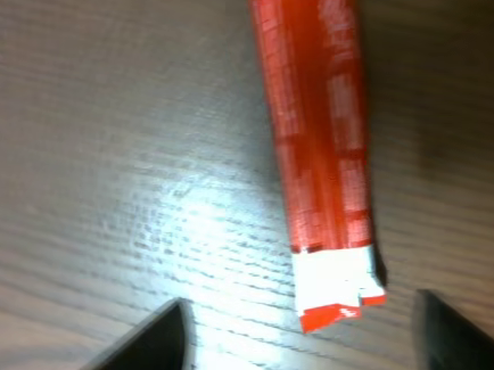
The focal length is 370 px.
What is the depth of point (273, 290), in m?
0.145
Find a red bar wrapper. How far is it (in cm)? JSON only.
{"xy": [304, 17], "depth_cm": 10.7}
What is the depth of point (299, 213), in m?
0.124
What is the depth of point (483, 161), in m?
0.126
